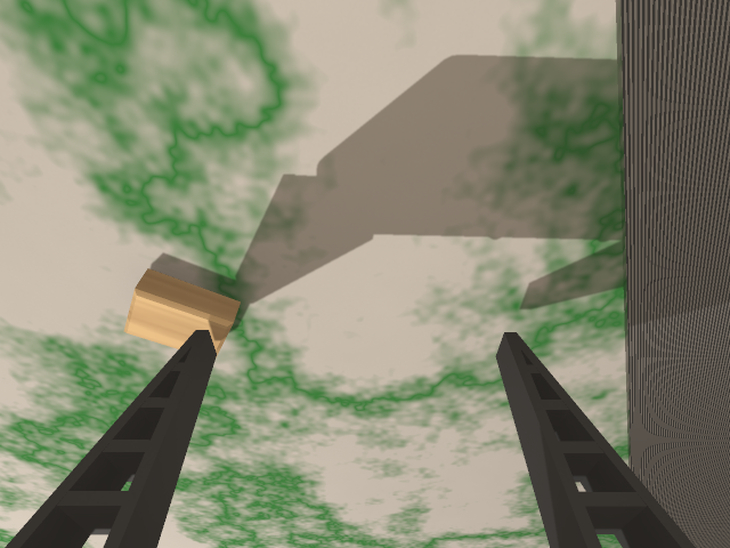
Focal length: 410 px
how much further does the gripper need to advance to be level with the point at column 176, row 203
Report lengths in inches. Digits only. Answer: 0.8
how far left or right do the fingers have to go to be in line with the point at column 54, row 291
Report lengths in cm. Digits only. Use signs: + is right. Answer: -11.7
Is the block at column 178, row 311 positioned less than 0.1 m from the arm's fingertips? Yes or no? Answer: yes
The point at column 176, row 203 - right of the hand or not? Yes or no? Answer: no
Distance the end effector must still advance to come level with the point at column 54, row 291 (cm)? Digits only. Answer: 1.9
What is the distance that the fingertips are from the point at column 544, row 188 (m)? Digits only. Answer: 0.081
